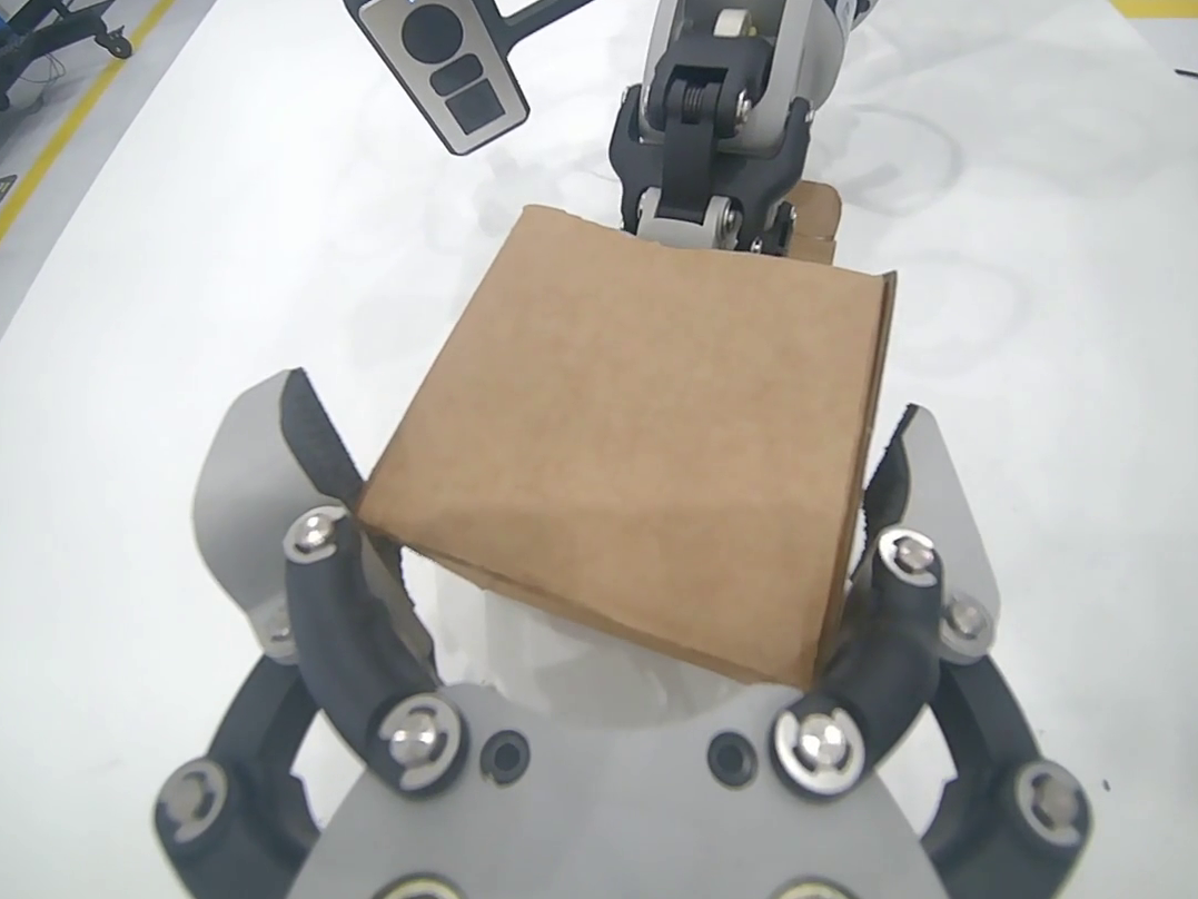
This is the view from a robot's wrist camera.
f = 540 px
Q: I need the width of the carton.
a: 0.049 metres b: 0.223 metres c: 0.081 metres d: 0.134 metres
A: c: 0.081 metres
